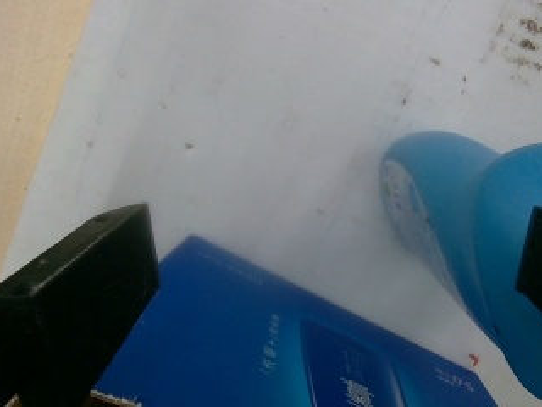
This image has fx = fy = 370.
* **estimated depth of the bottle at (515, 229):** 10.3 cm
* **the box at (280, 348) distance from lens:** 18.6 cm
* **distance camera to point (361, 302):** 27.3 cm
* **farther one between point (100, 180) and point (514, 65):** Point (100, 180)
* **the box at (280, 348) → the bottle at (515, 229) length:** 12.5 cm
